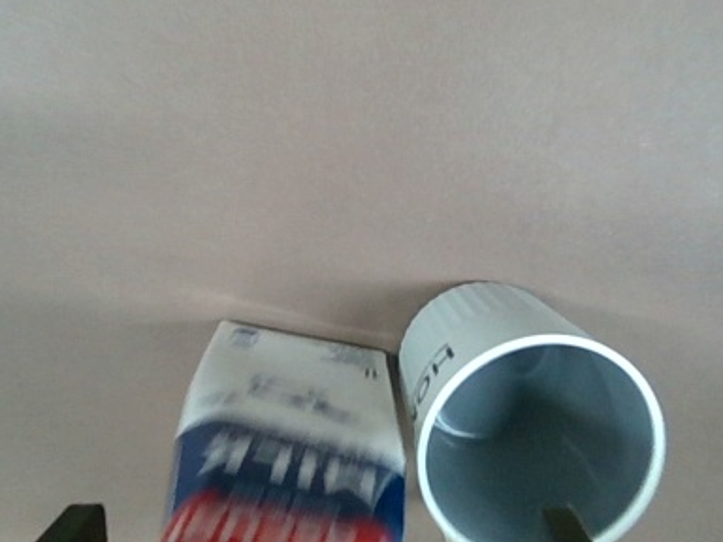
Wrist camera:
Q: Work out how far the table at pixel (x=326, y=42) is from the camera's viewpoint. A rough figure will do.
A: 30 centimeters
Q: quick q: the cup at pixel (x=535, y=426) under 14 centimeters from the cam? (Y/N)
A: N
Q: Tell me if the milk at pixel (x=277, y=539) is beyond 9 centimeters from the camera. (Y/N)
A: Y
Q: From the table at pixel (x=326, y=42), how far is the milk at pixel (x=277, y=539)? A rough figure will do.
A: 20 centimeters
